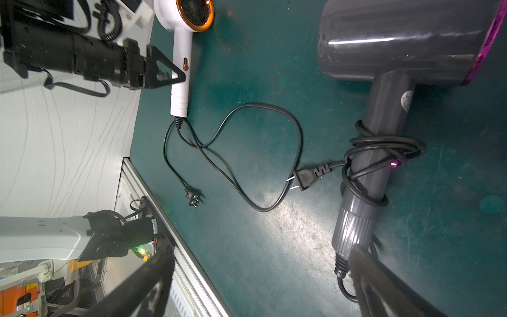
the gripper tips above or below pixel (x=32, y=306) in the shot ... Above
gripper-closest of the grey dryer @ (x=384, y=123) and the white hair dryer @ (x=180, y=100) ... The grey dryer
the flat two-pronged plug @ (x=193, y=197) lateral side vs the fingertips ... Left
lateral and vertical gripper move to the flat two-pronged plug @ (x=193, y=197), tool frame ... Left: 0.14 m / down: 0.16 m
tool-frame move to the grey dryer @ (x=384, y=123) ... Right: 0.11 m / up: 0.04 m / forward: 0.09 m
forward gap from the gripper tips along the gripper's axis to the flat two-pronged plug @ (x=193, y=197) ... 0.24 m
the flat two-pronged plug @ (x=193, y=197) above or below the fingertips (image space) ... Above
